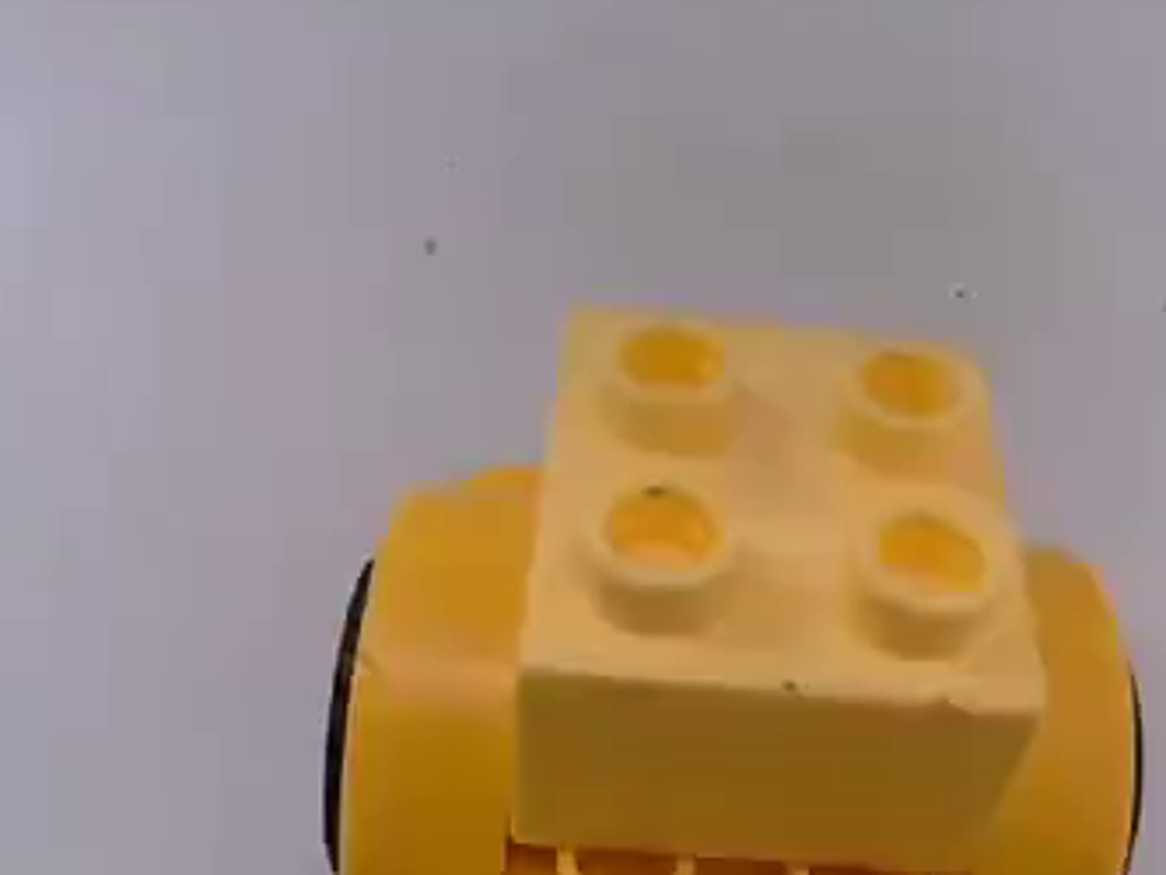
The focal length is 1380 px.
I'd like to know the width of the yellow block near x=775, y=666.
around 1.3 inches
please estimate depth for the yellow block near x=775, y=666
around 3.3 inches
